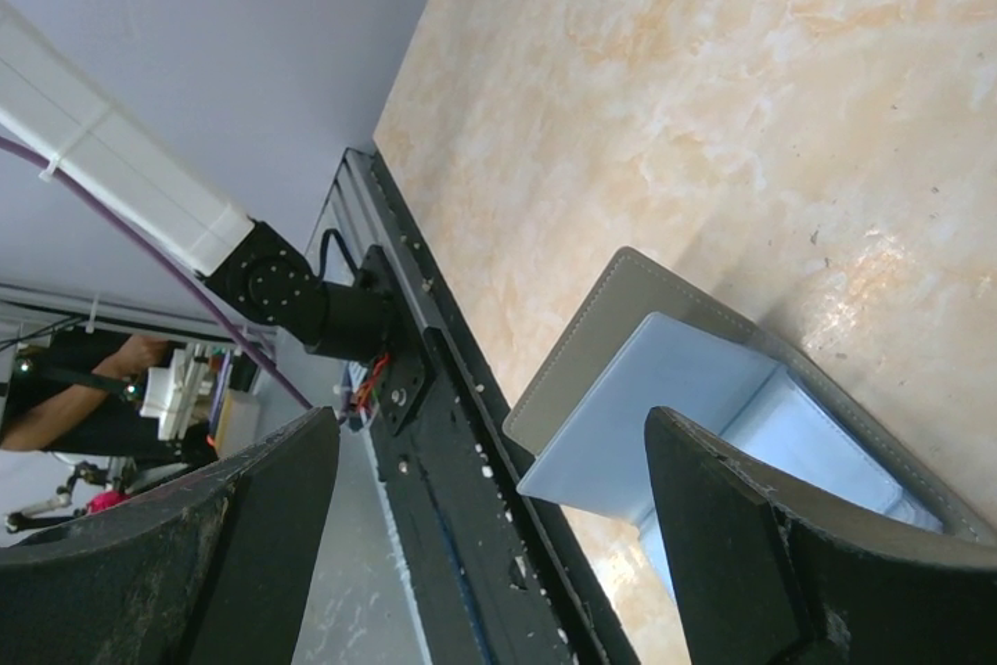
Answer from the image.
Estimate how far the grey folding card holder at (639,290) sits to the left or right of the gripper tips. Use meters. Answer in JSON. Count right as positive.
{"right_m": 0.054}
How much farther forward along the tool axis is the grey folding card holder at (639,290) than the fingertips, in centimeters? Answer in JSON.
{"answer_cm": 8.1}
